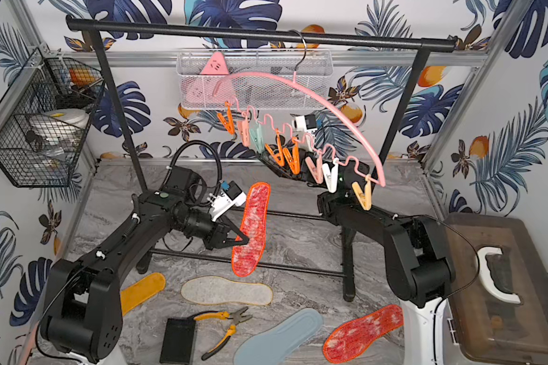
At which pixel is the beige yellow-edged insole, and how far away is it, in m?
(203, 290), 0.930 m
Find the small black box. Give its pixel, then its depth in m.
(176, 351), 0.808 m
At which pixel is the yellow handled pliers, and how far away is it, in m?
(238, 316), 0.884 m
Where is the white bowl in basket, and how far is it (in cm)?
(62, 127), 81.3 cm
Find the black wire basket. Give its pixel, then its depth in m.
(33, 132), 0.857 m
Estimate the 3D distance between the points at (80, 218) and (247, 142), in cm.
65.5
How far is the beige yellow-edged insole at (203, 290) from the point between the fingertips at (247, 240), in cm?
22.0
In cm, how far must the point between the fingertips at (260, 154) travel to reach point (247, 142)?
4.6
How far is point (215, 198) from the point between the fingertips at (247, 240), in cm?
13.1
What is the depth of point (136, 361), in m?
0.828
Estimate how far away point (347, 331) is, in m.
0.867
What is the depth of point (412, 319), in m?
0.611
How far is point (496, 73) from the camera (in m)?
0.956
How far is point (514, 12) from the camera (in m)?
0.847
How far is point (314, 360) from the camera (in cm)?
83.1
